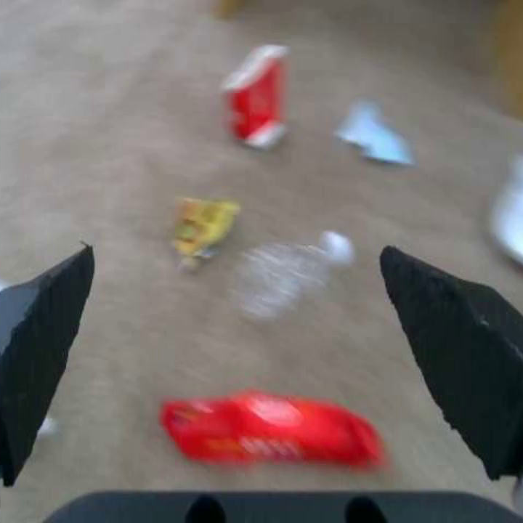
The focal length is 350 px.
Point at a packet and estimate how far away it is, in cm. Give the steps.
Position in the image: (272, 428)
Edge pixels: (162, 425), (378, 434)
Apparent size = √((378 - 162)² + (434 - 425)²) = 216 px
Real size ≈ 21.1 cm
Distance from the camera = focal length · real size / apparent size = 350 · 21.1 / 216 = 34.2 cm
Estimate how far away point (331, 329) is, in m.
0.427
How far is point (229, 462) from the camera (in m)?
0.339
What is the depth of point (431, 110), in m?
0.707
